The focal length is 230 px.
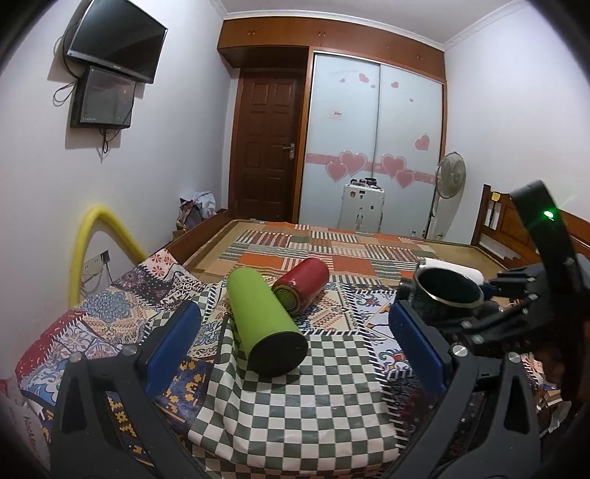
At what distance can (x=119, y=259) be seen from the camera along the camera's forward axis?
1072mm

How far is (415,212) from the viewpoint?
221.4cm

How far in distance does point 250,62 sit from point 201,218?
205.2 cm

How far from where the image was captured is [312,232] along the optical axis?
137.0 centimetres

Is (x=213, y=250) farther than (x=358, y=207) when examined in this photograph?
No

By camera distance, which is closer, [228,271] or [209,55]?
[228,271]

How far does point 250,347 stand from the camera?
0.643ft

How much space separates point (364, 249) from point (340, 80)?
178.6 cm

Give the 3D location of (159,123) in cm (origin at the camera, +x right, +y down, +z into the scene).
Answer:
(-98.1, -82.8, 127.5)

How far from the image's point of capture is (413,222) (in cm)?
224.9

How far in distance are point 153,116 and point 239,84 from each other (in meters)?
1.73

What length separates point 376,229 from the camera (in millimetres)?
1904

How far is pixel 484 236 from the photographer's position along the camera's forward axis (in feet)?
4.44

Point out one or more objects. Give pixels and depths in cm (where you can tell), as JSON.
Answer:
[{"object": "red flask", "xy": [302, 279], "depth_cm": 33.3}, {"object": "green cup", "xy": [263, 324], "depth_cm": 21.4}, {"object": "wooden headboard", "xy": [504, 228]}, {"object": "checkered cloth", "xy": [302, 397], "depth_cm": 18.8}]

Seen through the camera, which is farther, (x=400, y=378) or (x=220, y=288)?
(x=220, y=288)

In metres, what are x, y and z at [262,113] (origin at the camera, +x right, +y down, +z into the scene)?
(-0.414, -1.579, 2.560)

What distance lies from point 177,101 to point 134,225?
104.3 centimetres

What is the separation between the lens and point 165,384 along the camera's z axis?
0.06 metres
